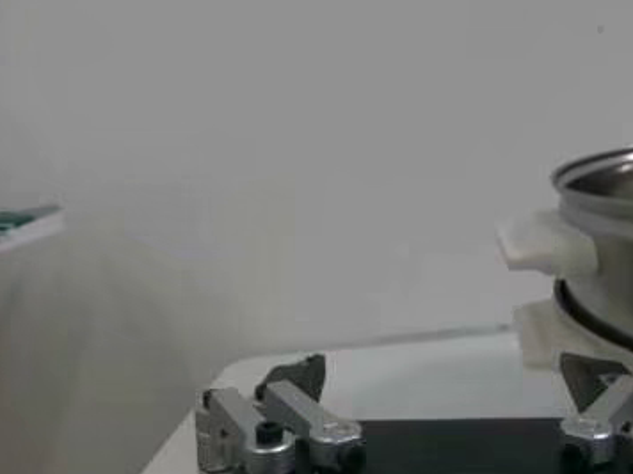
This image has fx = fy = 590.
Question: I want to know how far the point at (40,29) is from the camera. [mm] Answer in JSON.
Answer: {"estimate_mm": 701}

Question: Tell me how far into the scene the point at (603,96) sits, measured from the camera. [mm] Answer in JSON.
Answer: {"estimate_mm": 577}

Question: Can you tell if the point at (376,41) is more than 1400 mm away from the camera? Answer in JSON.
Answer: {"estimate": false}

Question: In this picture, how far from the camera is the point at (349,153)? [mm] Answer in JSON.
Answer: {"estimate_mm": 658}

